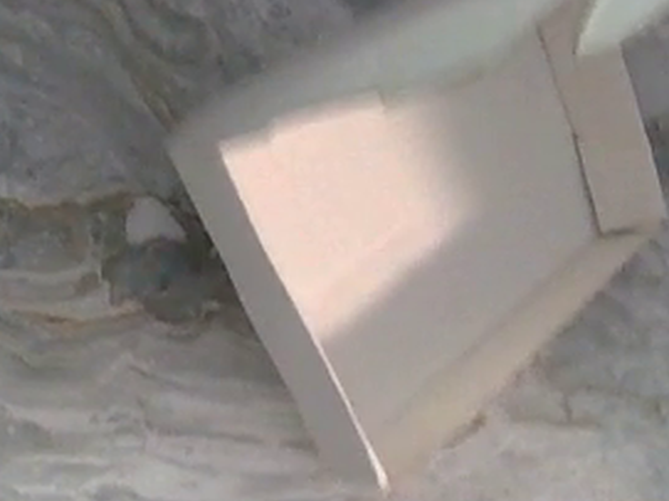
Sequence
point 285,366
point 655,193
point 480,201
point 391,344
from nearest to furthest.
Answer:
1. point 285,366
2. point 391,344
3. point 480,201
4. point 655,193

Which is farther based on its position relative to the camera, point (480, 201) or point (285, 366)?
point (480, 201)

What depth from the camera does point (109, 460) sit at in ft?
1.044

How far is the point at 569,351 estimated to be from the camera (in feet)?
1.384

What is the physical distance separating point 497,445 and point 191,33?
20.2 centimetres

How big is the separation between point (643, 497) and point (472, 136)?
17.3 cm

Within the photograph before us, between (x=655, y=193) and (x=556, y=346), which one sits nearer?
(x=556, y=346)

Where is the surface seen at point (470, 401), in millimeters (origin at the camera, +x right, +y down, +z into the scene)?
(52, 58, 371)

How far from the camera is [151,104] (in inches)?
14.40

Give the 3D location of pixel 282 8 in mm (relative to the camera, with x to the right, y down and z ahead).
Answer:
(-21, -97, 405)

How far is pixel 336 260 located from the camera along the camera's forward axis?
1.161 ft

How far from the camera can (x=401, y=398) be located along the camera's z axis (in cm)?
36.4

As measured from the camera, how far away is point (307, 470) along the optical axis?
0.350m

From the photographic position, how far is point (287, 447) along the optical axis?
0.349m

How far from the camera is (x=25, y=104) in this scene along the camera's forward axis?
0.343 m

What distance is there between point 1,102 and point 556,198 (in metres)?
0.237

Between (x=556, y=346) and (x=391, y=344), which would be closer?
(x=391, y=344)

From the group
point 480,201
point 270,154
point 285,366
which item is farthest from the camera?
point 480,201

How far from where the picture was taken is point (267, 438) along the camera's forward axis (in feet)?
1.138

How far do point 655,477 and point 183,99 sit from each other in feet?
0.848

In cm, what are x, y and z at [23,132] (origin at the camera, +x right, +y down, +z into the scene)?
(-10.8, -4.1, 34.0)

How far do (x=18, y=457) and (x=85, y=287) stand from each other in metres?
0.063

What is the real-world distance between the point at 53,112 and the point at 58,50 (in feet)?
0.079
